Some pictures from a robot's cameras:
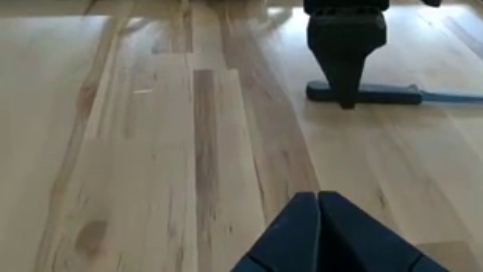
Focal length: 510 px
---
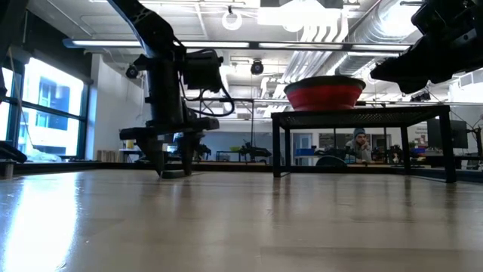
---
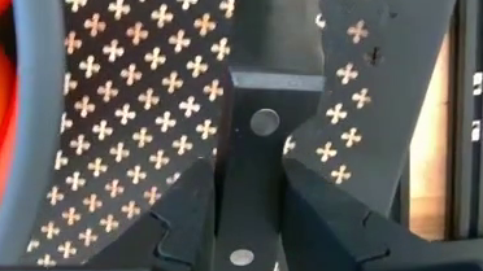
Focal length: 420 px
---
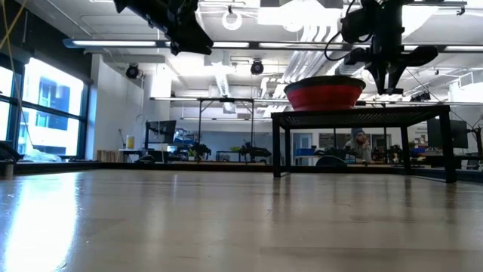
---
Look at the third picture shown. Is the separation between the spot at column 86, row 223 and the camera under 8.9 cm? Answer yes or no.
no
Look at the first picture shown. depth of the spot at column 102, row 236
approximately 32.5 cm
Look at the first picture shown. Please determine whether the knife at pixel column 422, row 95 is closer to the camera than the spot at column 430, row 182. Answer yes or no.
no
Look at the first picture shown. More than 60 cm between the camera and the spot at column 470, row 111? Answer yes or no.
no
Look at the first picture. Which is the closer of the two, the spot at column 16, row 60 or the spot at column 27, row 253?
the spot at column 27, row 253
